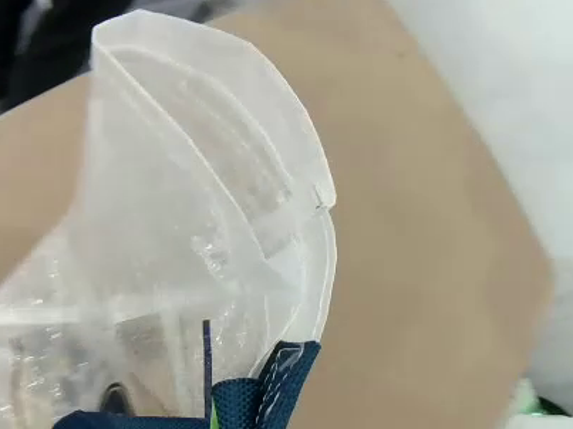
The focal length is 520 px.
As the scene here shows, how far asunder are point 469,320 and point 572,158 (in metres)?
0.730

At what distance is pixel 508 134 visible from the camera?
1.194 metres

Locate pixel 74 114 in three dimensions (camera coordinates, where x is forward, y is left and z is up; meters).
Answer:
(0.402, 0.175, 0.087)

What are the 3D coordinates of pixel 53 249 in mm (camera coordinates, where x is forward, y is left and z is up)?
(349, 169, -23)

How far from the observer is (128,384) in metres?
0.326

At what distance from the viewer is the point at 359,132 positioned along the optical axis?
1.936ft

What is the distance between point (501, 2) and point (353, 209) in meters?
0.825

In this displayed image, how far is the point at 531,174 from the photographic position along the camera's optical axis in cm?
119.5

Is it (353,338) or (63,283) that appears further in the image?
(353,338)

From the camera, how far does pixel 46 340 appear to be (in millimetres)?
323

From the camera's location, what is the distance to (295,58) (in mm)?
569

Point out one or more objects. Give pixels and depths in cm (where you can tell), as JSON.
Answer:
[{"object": "bag", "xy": [189, 245]}, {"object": "navy strap", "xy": [268, 406], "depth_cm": 11.8}]

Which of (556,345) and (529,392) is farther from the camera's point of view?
(556,345)

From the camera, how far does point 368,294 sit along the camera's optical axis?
520 mm

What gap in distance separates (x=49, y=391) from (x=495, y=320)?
55.5cm

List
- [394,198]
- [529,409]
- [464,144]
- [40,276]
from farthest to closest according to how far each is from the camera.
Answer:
[529,409], [464,144], [394,198], [40,276]

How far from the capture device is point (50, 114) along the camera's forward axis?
0.390m

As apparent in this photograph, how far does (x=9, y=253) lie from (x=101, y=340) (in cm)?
9.7
